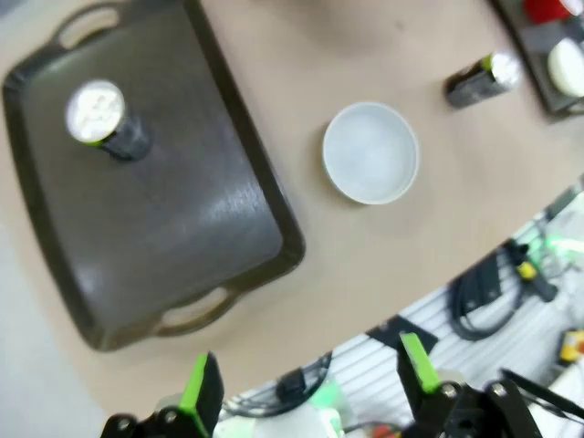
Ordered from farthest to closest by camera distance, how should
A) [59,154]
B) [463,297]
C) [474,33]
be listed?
[463,297] > [474,33] > [59,154]

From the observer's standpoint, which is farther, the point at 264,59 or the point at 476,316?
the point at 476,316

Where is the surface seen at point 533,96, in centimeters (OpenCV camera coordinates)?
(42.6, -22.3, 42.3)

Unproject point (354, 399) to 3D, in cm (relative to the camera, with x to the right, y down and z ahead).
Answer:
(13.4, 33.6, 57.3)

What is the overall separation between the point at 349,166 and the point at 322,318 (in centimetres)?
18.1

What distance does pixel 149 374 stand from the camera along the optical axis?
0.349 m

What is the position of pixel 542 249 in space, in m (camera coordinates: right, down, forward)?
(0.598, 0.055, 0.605)

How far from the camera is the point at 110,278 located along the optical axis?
334 mm

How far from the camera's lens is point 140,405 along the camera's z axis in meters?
0.347

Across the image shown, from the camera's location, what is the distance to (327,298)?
1.267 feet

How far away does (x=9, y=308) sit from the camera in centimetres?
30.0

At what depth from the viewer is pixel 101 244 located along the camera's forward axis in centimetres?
33.0

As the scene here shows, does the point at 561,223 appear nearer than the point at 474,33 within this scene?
No

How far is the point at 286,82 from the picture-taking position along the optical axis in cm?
35.7

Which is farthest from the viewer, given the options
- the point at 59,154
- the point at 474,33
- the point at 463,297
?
the point at 463,297

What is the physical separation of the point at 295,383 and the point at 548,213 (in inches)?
27.34

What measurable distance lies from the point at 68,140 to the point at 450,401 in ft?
1.336

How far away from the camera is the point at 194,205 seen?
0.348 meters

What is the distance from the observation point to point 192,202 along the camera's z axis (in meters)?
0.347

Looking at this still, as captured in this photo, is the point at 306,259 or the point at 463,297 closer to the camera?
the point at 306,259

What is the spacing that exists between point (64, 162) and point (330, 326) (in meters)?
0.371

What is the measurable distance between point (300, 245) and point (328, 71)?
209mm

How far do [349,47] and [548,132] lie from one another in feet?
1.286
